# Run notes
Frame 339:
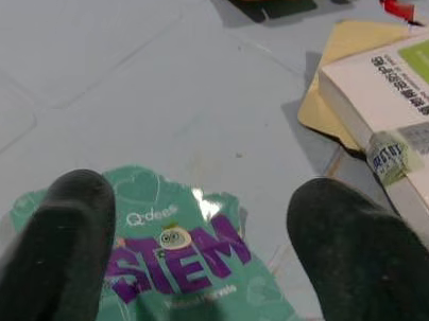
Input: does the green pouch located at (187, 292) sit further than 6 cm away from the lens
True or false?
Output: true
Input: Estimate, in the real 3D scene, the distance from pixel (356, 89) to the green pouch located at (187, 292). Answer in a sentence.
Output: That's roughly 11.1 cm.
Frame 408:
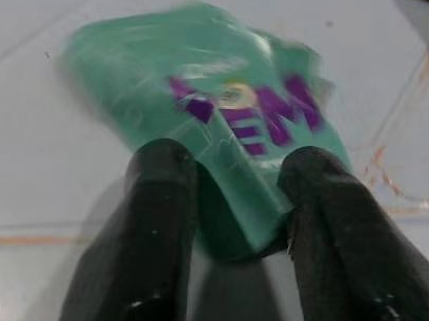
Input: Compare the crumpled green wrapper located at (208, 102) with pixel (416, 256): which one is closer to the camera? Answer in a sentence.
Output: The nearer one is pixel (416, 256).
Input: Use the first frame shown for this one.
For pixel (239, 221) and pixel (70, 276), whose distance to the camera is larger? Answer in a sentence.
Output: The farther one is pixel (239, 221).
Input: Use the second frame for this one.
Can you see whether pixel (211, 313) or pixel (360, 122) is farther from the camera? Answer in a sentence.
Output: That would be pixel (360, 122).
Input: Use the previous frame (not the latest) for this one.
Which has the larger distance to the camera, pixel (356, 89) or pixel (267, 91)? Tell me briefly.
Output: Pixel (267, 91), by depth.
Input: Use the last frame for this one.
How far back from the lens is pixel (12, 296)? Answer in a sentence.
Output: I'd estimate 10.2 cm.
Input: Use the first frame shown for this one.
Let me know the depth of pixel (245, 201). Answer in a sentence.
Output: The depth is 17.2 cm.
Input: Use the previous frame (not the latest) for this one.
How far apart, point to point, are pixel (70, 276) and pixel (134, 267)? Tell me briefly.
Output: About 7.7 cm.
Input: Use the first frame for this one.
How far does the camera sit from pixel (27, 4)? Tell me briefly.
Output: Maybe 25.2 cm.
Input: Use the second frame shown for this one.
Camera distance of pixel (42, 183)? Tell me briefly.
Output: Maybe 11.7 cm.
